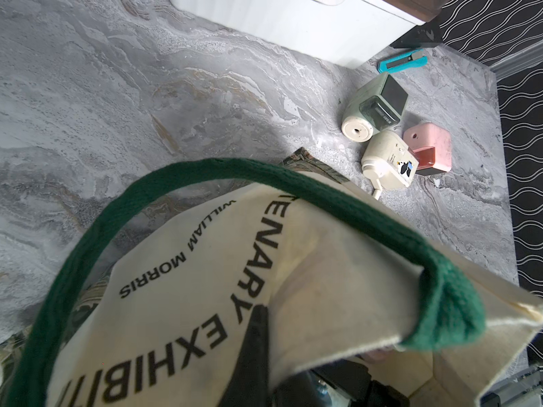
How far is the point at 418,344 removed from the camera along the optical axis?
75 millimetres

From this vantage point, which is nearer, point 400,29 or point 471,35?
point 400,29

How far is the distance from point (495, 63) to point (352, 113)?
64.2cm

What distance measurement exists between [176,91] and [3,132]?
6.47 inches

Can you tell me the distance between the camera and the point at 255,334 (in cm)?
7.7

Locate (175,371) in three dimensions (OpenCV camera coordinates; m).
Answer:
(-0.037, 0.061, 0.092)

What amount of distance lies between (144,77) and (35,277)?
0.221 metres

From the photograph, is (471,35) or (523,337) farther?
(471,35)

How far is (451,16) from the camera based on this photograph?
48.5 cm

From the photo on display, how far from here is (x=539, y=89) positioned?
0.581 m

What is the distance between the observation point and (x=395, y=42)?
0.439 m

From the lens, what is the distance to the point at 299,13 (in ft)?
0.890

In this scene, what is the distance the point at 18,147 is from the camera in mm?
216

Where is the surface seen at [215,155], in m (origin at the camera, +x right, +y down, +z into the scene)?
(-0.072, -0.058, 0.290)

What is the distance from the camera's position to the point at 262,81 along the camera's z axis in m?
0.324

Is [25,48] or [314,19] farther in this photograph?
[314,19]

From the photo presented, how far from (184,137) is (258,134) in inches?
3.84

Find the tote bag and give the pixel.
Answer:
(198, 282)
